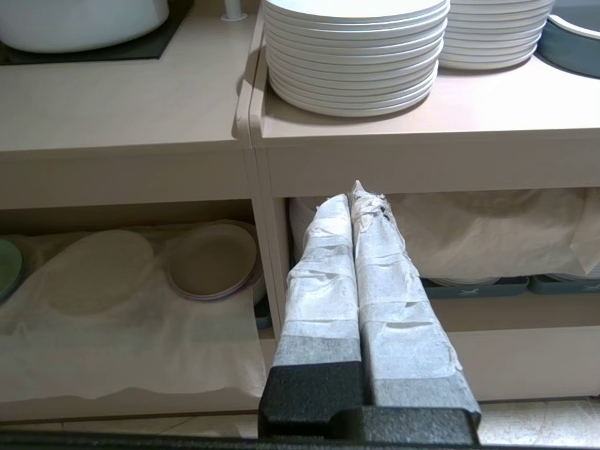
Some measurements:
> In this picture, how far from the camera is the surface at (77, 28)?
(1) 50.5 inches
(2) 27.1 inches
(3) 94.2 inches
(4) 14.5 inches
(2) 27.1 inches
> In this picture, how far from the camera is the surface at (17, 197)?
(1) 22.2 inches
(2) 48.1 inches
(1) 22.2 inches
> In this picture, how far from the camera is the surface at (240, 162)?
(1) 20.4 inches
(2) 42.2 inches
(1) 20.4 inches
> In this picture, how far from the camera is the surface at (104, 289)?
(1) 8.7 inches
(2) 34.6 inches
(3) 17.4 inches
(2) 34.6 inches
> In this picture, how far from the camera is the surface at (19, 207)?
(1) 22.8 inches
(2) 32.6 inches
(1) 22.8 inches
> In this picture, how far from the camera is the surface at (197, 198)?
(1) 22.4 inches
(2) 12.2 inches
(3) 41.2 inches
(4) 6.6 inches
(1) 22.4 inches
